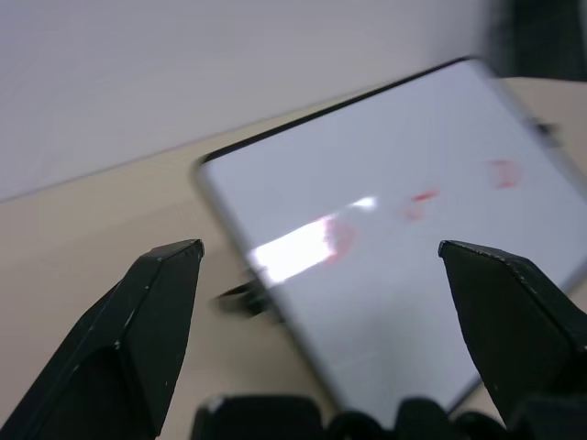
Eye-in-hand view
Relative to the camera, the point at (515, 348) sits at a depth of 7.1 centimetres.
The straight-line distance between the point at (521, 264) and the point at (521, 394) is 2.6 centimetres.
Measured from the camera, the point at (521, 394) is 7.0 centimetres away.
